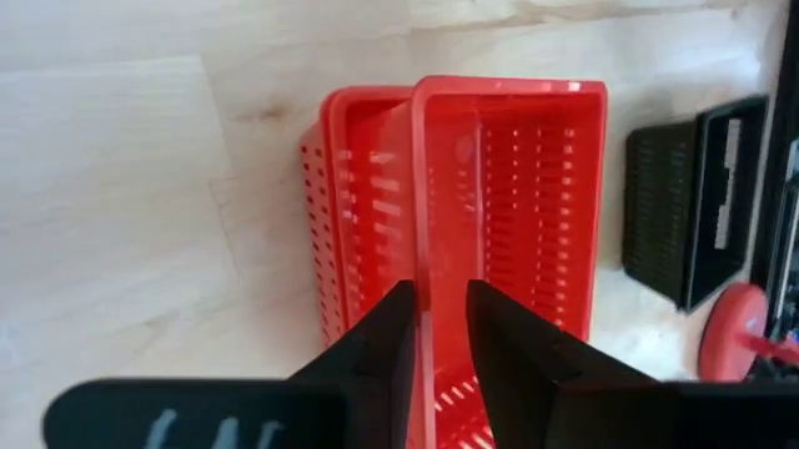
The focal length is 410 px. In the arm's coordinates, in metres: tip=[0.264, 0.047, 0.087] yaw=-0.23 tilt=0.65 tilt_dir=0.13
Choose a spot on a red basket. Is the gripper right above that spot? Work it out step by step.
Red basket: pixel (453, 162)
Going straight down, the gripper lands at: (369, 270)
Error right in the image ≈ 0.069 m
Error up in the image ≈ 0.037 m
Image right, in the arm's axes = (cos(yaw), sin(yaw)) = (cos(-0.23), sin(-0.23)) = (0.974, -0.228)
Image up, in the arm's axes = (-sin(yaw), cos(yaw)) = (0.228, 0.974)
Move = error right × image right + error up × image up = 0.069 × (0.974, -0.228) + 0.037 × (0.228, 0.974) = (0.076, 0.020) m
New position = tip + move = (0.264, 0.047) + (0.076, 0.020) = (0.340, 0.067) m
Length of the move = √(0.076² + 0.020²) = 0.079 m
Lined up (within 0.02 m)? 0.079 ≥ 0.02, so no
